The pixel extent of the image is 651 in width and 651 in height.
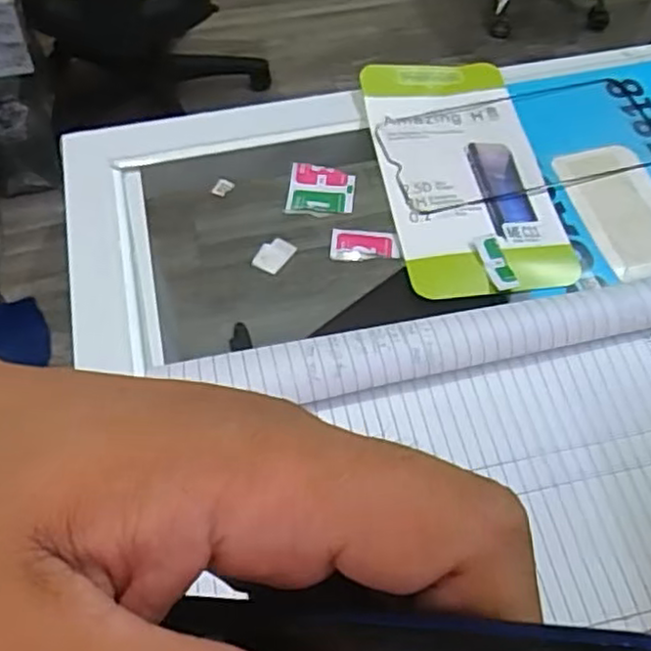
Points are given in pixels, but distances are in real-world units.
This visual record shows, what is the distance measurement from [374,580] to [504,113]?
345 mm

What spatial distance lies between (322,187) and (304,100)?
70mm

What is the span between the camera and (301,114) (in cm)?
40.5

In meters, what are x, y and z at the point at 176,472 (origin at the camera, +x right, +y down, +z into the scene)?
(-0.024, 0.023, 0.112)

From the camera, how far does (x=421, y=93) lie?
406 mm

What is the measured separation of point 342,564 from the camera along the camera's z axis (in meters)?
0.112

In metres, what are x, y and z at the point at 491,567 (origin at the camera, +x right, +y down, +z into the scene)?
(0.026, 0.037, 0.108)

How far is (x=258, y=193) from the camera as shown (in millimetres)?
383

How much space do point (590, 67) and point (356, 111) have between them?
148 mm

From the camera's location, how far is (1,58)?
5.081 ft

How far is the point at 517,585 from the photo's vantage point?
0.108 metres

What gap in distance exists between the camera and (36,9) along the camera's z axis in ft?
5.024

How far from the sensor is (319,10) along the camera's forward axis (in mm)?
2257

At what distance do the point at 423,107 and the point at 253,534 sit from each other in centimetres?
33.9

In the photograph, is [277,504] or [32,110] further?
[32,110]

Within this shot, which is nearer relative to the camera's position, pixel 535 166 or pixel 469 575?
pixel 469 575

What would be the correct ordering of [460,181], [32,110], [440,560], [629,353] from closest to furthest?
[440,560]
[629,353]
[460,181]
[32,110]

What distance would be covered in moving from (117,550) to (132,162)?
12.17 inches

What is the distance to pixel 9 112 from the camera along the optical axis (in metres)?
1.549

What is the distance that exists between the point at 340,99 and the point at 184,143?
3.77 inches

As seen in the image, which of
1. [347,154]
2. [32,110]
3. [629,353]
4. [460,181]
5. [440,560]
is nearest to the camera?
[440,560]

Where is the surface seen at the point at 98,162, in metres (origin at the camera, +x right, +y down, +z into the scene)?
(-0.126, -0.090, 0.388)

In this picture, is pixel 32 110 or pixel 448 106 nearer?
pixel 448 106
